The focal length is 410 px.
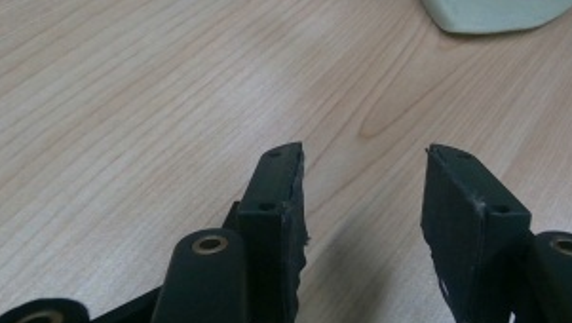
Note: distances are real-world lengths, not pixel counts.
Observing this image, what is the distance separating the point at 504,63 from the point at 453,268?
0.12 metres

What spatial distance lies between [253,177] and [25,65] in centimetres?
12.5

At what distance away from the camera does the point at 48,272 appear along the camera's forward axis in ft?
0.40

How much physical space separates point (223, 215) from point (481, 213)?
81mm

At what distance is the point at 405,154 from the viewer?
14.0 cm

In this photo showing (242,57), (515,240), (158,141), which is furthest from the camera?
(242,57)

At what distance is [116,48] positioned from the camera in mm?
168

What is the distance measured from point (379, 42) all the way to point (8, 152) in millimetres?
140

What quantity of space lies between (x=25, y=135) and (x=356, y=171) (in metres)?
0.11

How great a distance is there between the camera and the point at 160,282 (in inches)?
4.72

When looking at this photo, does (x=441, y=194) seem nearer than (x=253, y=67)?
Yes

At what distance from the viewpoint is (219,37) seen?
17.2 cm

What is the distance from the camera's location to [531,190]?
0.433 ft

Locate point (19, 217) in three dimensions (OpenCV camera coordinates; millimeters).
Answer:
(-79, 17, 131)

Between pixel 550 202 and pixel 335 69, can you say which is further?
pixel 335 69

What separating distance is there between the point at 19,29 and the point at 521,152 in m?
0.20

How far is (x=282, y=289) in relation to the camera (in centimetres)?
7.7

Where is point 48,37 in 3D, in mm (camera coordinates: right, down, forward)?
(-93, -49, 172)

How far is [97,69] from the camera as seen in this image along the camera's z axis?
0.16 metres

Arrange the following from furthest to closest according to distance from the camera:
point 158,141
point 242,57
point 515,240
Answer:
point 242,57 → point 158,141 → point 515,240

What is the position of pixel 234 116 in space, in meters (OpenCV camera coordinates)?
(-0.018, -0.016, 0.150)

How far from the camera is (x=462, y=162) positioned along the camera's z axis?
0.288ft

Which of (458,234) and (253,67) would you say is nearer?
(458,234)
